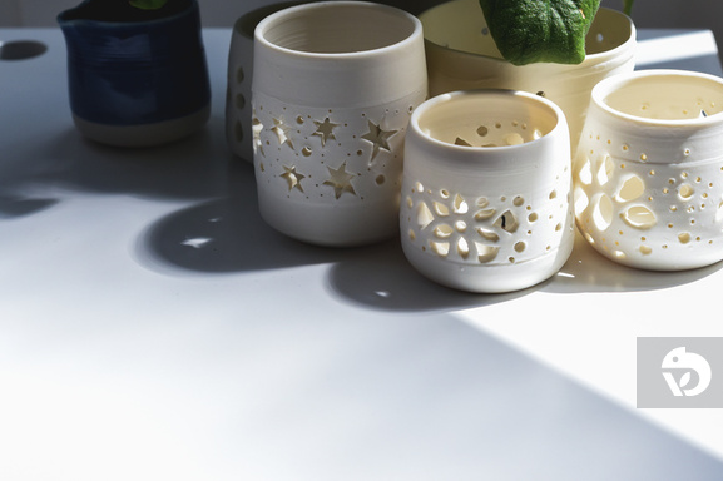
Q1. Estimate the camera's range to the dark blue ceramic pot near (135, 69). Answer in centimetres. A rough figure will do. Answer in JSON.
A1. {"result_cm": 80}

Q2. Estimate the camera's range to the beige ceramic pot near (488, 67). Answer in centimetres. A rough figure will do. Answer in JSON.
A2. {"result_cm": 71}

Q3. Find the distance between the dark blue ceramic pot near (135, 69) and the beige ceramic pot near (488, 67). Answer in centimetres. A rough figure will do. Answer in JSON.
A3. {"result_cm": 20}

